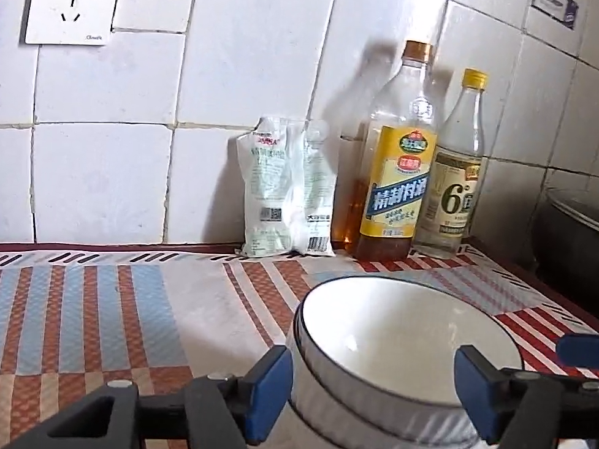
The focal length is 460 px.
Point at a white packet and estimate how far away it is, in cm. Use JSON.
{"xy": [287, 158], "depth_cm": 48.9}
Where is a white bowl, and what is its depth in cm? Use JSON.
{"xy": [379, 341], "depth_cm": 26.0}
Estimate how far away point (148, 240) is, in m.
0.465
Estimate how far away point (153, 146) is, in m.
0.427
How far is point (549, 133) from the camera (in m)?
0.720
